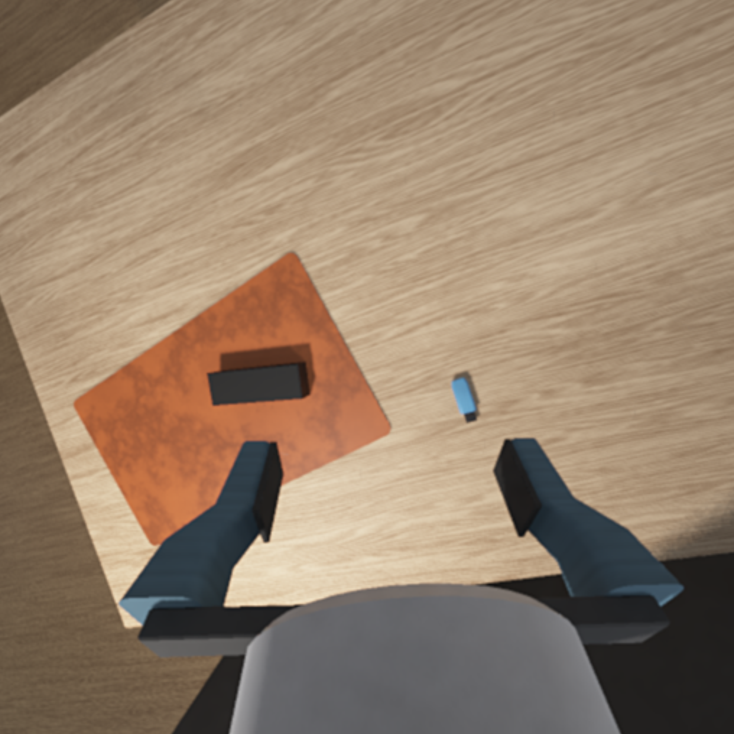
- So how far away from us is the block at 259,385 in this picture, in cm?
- 39.2 cm.
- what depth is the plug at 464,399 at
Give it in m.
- 0.361 m.
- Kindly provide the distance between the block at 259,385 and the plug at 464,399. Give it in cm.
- 23.4 cm.
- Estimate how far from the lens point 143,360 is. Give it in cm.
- 45.5 cm.
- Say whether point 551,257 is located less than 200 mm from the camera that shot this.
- No.
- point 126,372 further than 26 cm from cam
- Yes.
